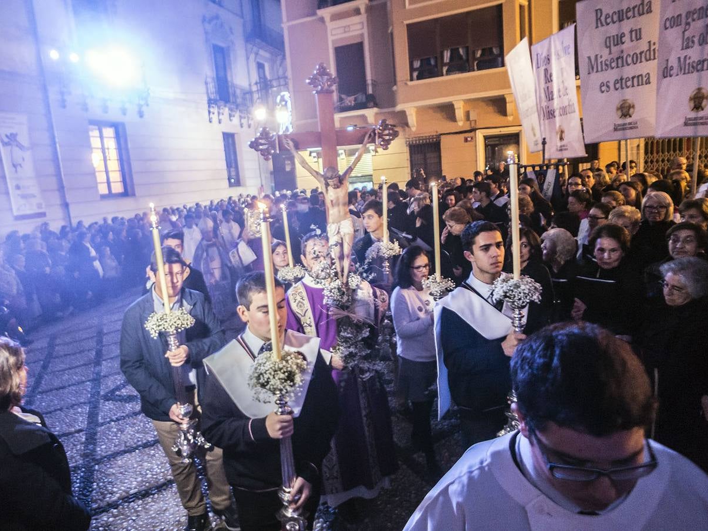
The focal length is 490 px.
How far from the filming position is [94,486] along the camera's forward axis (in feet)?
12.8

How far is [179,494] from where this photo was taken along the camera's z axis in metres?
3.23

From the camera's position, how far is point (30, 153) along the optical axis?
13.2 metres

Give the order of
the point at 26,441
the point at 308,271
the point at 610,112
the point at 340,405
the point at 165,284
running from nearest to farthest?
the point at 26,441 < the point at 165,284 < the point at 340,405 < the point at 308,271 < the point at 610,112

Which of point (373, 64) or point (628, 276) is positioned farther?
point (373, 64)

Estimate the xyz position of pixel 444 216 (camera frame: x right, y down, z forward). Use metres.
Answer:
(0.98, -0.53, 5.30)

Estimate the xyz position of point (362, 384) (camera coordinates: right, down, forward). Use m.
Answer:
(0.06, 0.79, 3.25)

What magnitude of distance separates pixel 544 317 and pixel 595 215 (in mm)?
2235

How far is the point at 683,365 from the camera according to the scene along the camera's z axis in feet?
8.70

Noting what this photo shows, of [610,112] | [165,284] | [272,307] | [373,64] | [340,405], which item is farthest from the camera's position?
[373,64]

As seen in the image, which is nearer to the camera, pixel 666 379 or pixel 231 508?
pixel 666 379

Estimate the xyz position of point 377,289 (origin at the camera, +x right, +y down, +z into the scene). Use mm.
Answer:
(186, 185, 3815)

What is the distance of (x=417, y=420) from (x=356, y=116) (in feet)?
53.1

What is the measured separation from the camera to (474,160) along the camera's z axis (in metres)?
17.1

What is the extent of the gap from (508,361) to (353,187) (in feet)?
56.4

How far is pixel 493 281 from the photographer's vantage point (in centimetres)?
284

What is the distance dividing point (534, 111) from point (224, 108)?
18.1m

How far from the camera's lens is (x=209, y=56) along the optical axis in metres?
21.5

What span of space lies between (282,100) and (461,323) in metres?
17.8

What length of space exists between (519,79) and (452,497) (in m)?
7.03

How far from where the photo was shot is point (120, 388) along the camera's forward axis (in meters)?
5.92

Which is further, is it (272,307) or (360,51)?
(360,51)

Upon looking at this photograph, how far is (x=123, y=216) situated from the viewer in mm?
16014
